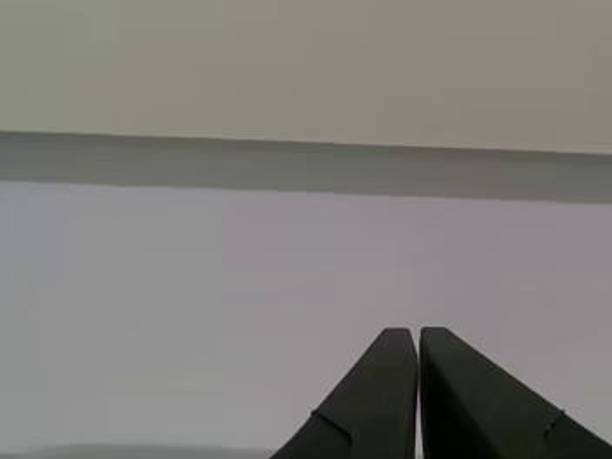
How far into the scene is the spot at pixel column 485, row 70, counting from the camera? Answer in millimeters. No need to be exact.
432 mm
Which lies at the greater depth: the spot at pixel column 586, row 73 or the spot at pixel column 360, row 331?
the spot at pixel column 360, row 331
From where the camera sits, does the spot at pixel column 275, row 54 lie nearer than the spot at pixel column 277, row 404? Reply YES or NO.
YES
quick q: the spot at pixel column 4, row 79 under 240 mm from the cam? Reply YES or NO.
NO
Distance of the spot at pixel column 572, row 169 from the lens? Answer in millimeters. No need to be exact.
495 mm
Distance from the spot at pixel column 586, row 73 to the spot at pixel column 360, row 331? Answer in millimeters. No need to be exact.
257 mm
